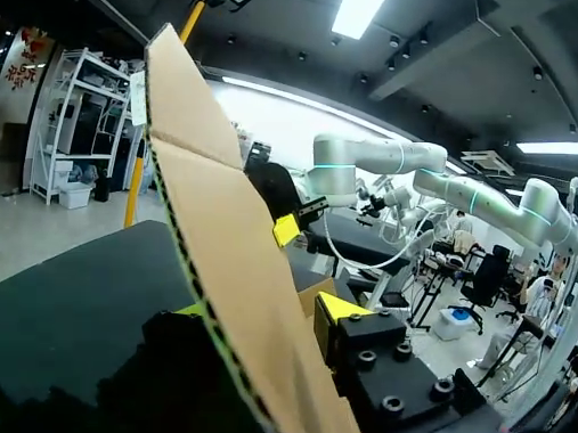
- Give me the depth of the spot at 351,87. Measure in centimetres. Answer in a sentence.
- Seen from the camera, the spot at 351,87 lies at a depth of 420.8 centimetres.
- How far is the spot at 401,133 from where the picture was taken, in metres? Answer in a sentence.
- The z-distance from the camera to the spot at 401,133 is 4.482 metres.
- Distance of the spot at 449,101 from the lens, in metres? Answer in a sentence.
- The estimated depth of the spot at 449,101 from the camera is 3.403 metres.
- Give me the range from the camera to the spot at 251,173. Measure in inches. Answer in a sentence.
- Seen from the camera, the spot at 251,173 lies at a depth of 14.0 inches.
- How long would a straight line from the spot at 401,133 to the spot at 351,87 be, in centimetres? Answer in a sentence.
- A string stretched from the spot at 401,133 to the spot at 351,87 would measure 143.5 centimetres.
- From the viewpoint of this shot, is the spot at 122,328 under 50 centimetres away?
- yes
